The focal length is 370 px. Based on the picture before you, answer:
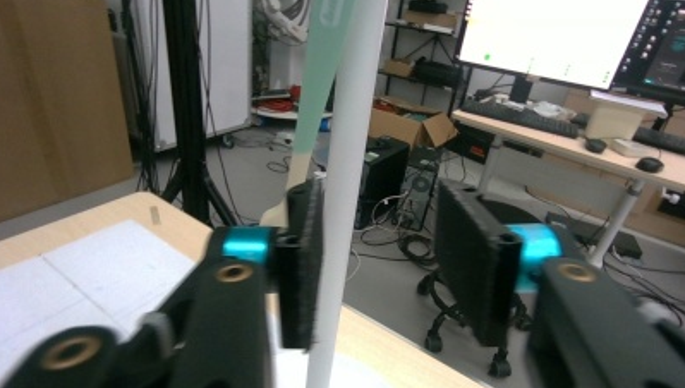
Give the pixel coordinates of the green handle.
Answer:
(321, 76)

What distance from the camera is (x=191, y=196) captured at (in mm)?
1479

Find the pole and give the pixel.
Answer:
(339, 249)

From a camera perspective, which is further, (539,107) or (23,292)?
(539,107)

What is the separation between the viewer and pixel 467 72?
2.728m

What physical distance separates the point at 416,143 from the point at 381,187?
2.706 feet

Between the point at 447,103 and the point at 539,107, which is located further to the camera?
the point at 447,103

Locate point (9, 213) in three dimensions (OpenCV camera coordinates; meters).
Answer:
(-1.417, 0.084, 1.571)

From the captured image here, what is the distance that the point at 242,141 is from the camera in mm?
2662

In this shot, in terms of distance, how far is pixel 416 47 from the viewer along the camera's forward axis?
3.058 m

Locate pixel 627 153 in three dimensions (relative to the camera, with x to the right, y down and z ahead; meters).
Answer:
(0.930, -0.132, 1.213)

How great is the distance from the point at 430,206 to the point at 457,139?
1.115 m

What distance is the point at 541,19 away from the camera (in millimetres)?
1368

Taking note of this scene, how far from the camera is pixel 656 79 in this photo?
53.95 inches

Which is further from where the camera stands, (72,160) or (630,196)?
(72,160)

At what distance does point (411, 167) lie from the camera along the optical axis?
1.709 metres

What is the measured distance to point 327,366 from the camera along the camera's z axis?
282 millimetres

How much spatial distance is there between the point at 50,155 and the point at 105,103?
1.077 feet

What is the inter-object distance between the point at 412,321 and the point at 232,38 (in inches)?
79.37
